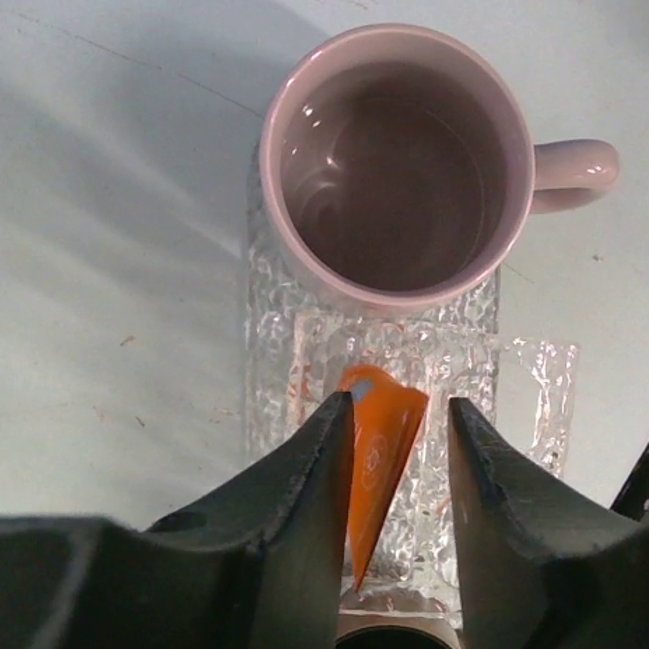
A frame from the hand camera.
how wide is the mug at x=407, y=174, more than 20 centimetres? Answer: No
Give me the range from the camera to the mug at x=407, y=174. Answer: 27.0 centimetres
